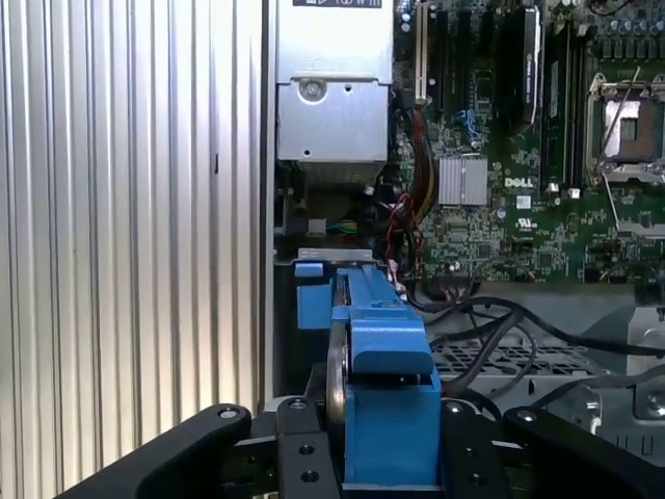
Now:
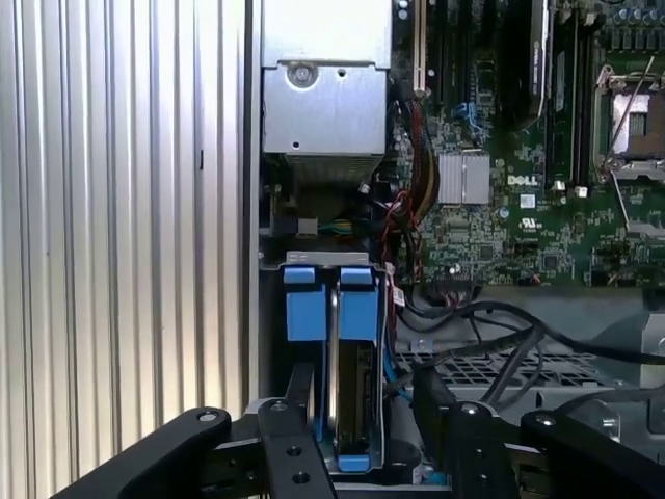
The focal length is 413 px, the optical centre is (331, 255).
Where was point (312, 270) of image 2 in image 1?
[320, 265]
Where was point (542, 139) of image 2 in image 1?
[537, 144]
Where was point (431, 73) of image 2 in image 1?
[432, 82]
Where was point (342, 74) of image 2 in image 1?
[348, 89]
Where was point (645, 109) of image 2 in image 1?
[636, 115]
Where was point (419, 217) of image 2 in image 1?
[420, 217]
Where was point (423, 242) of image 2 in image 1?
[424, 241]
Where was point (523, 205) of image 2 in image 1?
[519, 206]
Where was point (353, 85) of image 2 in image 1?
[358, 99]
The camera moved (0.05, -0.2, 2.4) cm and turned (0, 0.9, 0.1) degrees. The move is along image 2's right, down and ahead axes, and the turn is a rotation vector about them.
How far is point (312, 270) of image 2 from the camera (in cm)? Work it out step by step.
In image 1: (320, 265)
Lens distortion: small
Without the rotation = (320, 265) rotated by (0, -0.9, -0.1) degrees = (314, 265)
Shift in y = 265 - 270 = -5 px, too small to triangulate
Depth by eye ~ 21.9 cm
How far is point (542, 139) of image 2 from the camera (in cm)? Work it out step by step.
In image 1: (537, 144)
Lens distortion: small
Without the rotation = (537, 144) rotated by (0, -0.9, -0.1) degrees = (529, 144)
Shift in x = 529 - 542 = -13 px
Pixels from centre = 529 - 331 = 198 px
Depth = (focal length * move right - pixels from centre * move ahead) / shift = (413 * 0.05 - 198 * 2.4) / (-13) = (20.65 - 475.2) / (-13) = -454.55 / (-13) = 35.0 cm
